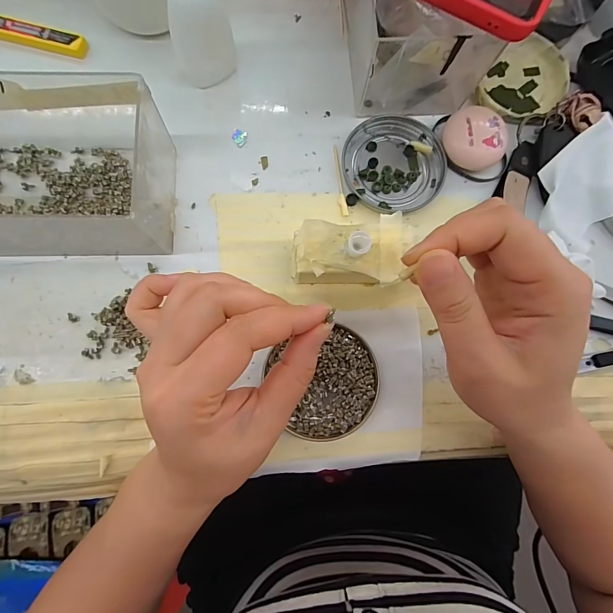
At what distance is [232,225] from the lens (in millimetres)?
265

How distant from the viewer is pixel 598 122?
0.874 feet

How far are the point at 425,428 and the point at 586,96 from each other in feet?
0.934

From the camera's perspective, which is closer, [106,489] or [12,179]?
[106,489]

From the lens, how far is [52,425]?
9.07 inches

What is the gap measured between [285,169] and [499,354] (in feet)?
0.667

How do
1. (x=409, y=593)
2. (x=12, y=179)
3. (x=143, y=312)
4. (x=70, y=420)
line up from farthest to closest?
(x=12, y=179)
(x=70, y=420)
(x=409, y=593)
(x=143, y=312)

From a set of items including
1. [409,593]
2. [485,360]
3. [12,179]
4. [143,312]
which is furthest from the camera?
[12,179]

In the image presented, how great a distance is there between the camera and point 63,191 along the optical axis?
0.255m

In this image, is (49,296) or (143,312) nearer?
(143,312)

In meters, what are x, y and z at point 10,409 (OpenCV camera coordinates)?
(-0.196, 0.069, 0.233)

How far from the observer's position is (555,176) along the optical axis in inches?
10.25

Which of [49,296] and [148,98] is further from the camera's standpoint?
[49,296]

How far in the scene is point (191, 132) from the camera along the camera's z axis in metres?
0.276

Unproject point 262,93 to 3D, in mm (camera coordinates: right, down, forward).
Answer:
(-36, -171, 283)

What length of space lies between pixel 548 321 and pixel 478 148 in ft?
0.561

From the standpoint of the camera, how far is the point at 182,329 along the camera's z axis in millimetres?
152

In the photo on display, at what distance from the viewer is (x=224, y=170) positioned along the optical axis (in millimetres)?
272

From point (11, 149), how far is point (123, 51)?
114 millimetres

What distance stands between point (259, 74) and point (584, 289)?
0.275m

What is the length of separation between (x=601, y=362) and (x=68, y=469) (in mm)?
372

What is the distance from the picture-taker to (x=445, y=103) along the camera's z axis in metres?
0.288

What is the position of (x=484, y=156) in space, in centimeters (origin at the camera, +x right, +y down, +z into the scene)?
(13.3, -11.2, 26.4)
